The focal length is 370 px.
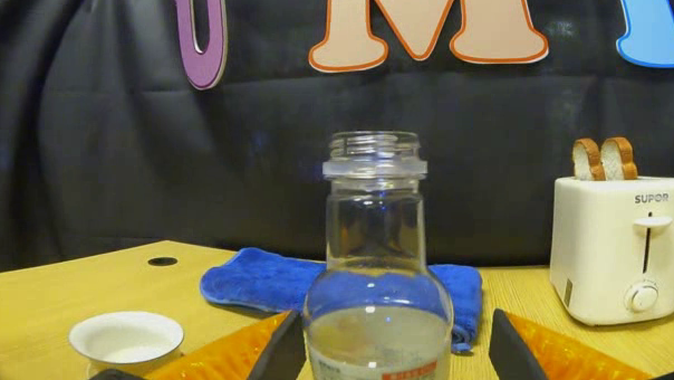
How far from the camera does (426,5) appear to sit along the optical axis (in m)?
0.49

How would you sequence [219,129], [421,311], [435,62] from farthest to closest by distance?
1. [219,129]
2. [435,62]
3. [421,311]

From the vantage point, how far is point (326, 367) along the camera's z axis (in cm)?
13.0

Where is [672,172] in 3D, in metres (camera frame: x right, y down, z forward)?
(0.558, -0.021, 0.400)

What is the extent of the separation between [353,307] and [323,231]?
0.49 metres

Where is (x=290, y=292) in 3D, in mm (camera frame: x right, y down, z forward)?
(-53, 125, 369)

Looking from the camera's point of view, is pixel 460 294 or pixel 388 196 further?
pixel 460 294

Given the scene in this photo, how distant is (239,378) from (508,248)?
1.736 ft

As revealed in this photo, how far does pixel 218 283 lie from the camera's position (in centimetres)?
41.0

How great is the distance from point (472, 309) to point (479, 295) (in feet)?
0.17

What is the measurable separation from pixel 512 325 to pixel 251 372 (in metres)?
0.10

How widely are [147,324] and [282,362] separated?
0.18 m

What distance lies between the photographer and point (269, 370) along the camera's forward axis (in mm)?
110

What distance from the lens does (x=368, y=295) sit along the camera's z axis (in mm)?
127

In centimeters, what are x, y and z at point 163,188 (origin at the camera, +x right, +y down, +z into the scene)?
(-38.7, 0.2, 72.4)

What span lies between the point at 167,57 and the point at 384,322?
2.559 ft

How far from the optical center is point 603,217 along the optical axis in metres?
0.26

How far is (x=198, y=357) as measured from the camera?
111 millimetres

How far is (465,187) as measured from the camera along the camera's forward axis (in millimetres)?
529

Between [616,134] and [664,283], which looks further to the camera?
[616,134]

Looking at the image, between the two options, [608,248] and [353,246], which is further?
[608,248]

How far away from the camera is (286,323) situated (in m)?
0.14

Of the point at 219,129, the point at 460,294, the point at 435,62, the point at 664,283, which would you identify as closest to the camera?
the point at 664,283
